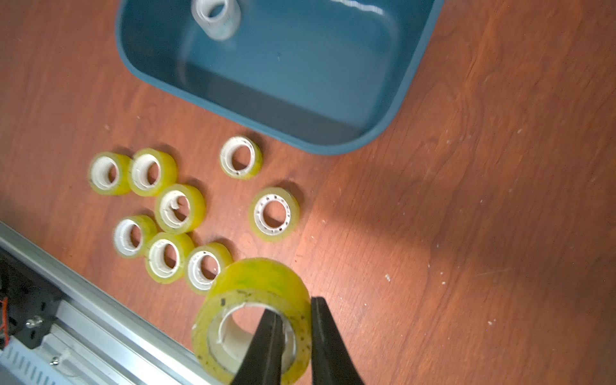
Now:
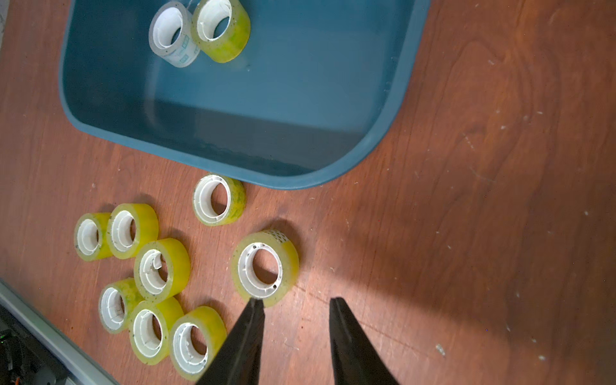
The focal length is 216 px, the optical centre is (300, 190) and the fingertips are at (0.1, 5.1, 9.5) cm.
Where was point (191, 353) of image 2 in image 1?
[201, 277]
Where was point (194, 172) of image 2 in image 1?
[218, 133]
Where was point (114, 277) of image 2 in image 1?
[124, 213]
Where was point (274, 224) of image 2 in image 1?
[284, 184]
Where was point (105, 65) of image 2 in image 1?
[152, 21]
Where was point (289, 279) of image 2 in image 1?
[294, 223]
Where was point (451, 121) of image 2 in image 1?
[418, 131]
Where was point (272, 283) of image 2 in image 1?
[278, 227]
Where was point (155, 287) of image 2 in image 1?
[174, 222]
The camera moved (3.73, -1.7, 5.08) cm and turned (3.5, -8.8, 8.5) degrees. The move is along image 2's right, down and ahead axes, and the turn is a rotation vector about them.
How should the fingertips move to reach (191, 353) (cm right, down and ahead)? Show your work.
Same point in image 1: (201, 277)
Lens distortion: small
Corrected for the turn = (201, 277) rotated by (-3.5, 8.8, -8.5) degrees = (251, 299)
Parallax in x = 251 - 191 = 60 px
Pixels from centre = 251 - 300 = -49 px
Depth = (focal length * move right - pixels from centre * move ahead) / parallax = (216 * 3.73 - (-49) * 5.08) / 60 = (805.68 - (-248.92)) / 60 = 1054.6 / 60 = 17.6 cm
Right of the camera ~ -8.9 cm
Down from the camera ~ 12.4 cm
From the fingertips = (right, down, depth) - fingertips = (-8.9, 12.4, 17.6) - (0.1, 5.1, 9.5) = (-9.0, 7.3, 8.1) cm
Is that point where the fingertips would close? no
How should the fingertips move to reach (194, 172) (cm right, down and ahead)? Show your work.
Same point in image 1: (218, 133)
Lens distortion: small
Corrected for the turn = (218, 133) rotated by (-3.5, 8.8, -8.5) degrees = (249, 159)
Parallax in x = 249 - 194 = 55 px
Pixels from centre = 249 - 300 = -51 px
Depth = (focal length * move right - pixels from centre * move ahead) / parallax = (216 * 3.73 - (-51) * 5.08) / 55 = (805.68 - (-259.08)) / 55 = 1064.76 / 55 = 19.4 cm
Right of the camera = (x - centre x) * depth / focal length = (194 - 300) * 19.4 / 216 = -9.5 cm
Down from the camera = (y - centre y) * depth / focal length = (172 - 190) * 19.4 / 216 = -1.6 cm
From the fingertips = (right, down, depth) - fingertips = (-9.5, -1.6, 19.4) - (0.1, 5.1, 9.5) = (-9.6, -6.7, 9.9) cm
Is that point where the fingertips would close? no
